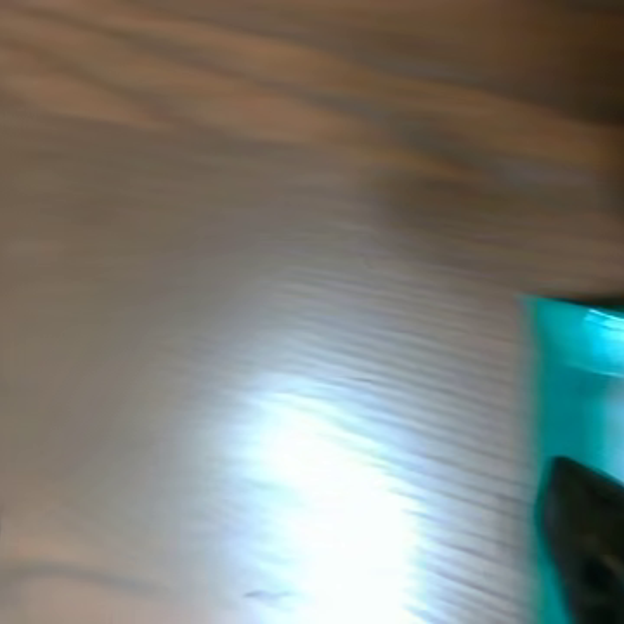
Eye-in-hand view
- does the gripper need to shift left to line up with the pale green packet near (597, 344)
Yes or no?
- No
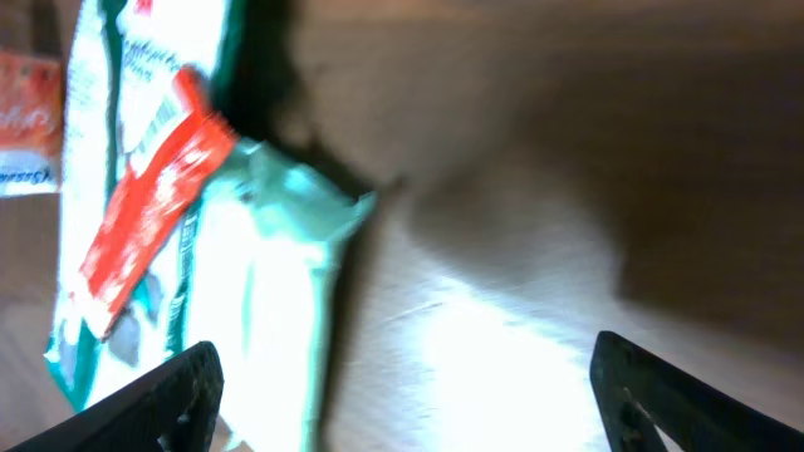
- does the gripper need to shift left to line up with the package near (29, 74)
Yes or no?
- Yes
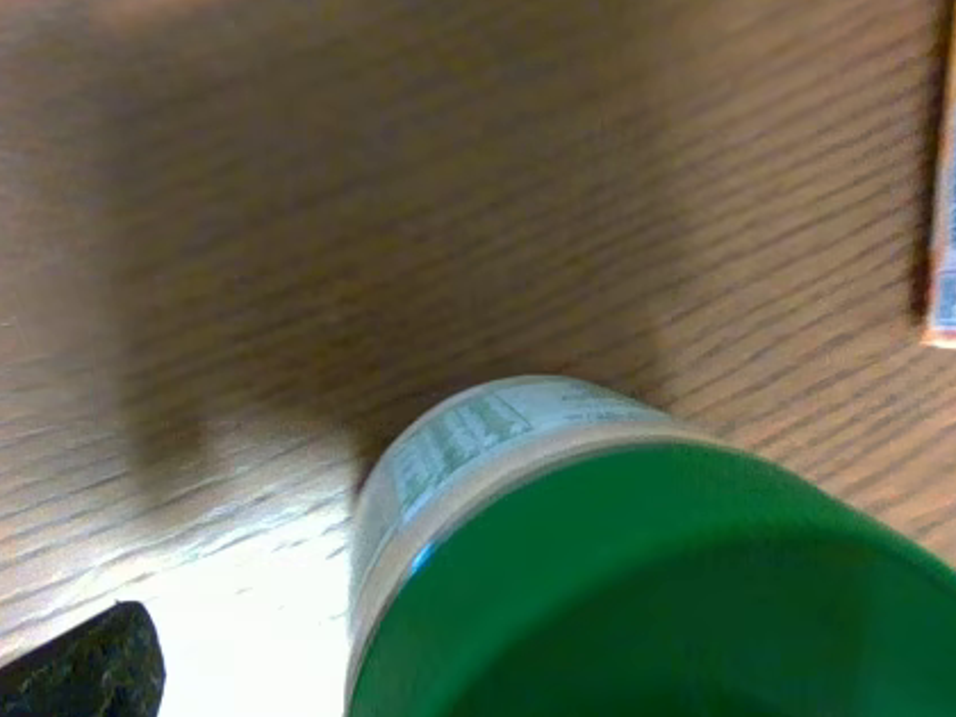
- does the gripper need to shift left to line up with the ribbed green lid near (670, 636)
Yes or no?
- No
